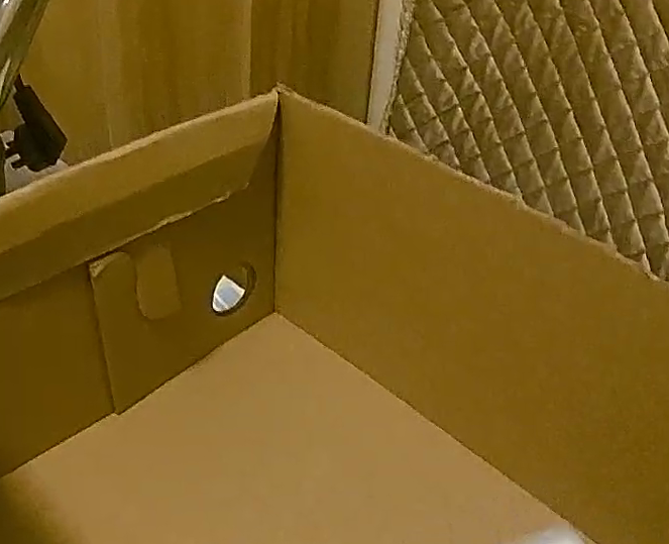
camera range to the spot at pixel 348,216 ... 33.7 cm
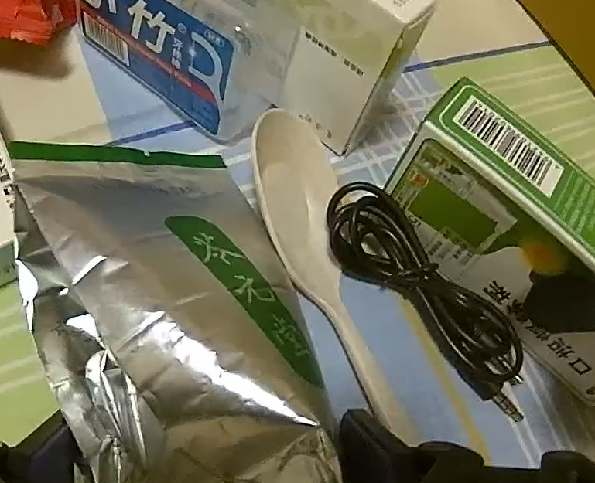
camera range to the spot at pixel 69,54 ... 20.9 cm
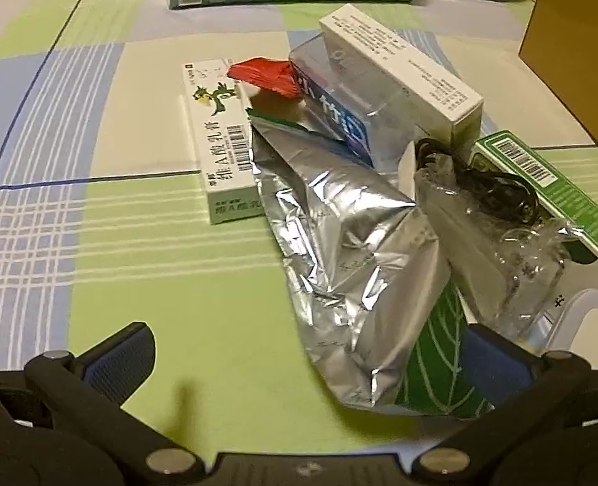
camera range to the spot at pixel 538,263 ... 17.2 cm
